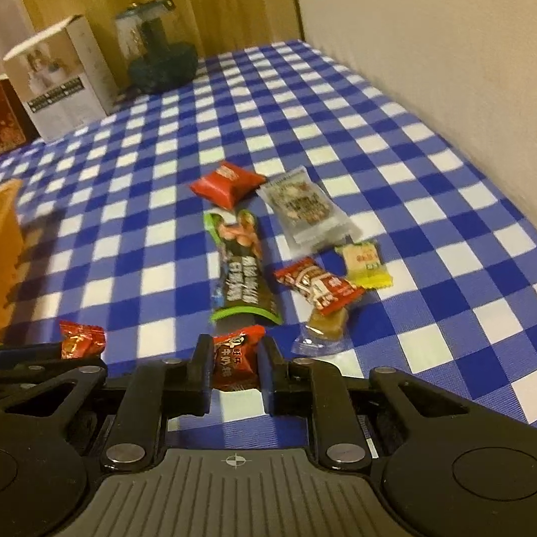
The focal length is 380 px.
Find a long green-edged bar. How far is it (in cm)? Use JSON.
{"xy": [244, 271], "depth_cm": 24.9}
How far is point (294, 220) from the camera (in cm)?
27.0
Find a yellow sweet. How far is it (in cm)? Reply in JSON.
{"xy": [364, 266], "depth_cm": 23.7}
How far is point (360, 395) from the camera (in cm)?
8.3
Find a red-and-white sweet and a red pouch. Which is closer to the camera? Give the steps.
Red-and-white sweet: at (319, 283), depth ≈ 23.0 cm
Red pouch: at (228, 183), depth ≈ 31.7 cm
Compare the depths: 23.0 < 31.7
Answer: red-and-white sweet
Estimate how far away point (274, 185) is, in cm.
30.6
